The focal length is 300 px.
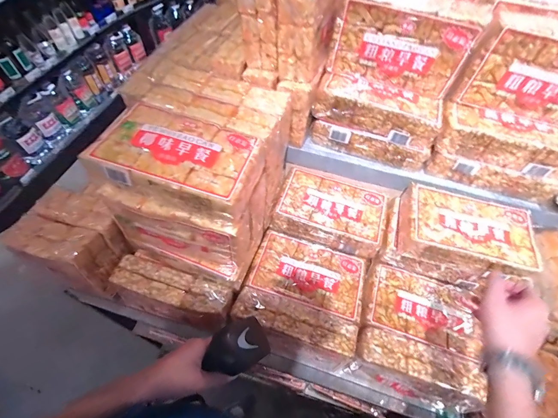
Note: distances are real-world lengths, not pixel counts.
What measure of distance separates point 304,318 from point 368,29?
53.1cm

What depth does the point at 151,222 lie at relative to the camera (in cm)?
47.7

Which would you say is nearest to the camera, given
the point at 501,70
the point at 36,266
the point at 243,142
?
the point at 243,142

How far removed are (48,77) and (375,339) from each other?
198.1cm

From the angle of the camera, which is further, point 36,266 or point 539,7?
point 36,266

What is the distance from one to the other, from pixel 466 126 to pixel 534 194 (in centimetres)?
21.0

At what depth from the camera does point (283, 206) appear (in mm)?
627

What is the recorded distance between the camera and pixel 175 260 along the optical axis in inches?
21.98

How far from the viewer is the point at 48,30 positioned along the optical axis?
147.7cm

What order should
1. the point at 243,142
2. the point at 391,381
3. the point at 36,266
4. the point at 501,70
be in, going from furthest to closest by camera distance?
1. the point at 36,266
2. the point at 391,381
3. the point at 501,70
4. the point at 243,142

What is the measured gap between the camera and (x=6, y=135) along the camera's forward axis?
4.726 ft

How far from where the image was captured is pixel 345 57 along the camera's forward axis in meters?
0.562

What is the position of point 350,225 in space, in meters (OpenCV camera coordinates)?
(0.149, 0.034, 0.617)

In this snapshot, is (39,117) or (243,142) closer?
(243,142)

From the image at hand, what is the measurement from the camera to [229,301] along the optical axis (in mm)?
563

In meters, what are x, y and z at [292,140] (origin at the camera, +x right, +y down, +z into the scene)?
(0.030, -0.147, 0.637)

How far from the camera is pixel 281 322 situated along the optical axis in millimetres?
541

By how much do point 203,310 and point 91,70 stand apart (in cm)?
189.4

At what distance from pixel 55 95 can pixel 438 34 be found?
192.2cm

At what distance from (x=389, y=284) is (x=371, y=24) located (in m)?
0.492

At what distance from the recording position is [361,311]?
1.910 feet

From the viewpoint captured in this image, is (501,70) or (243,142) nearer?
(243,142)

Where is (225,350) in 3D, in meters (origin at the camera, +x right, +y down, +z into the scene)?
(-0.081, 0.214, 0.449)
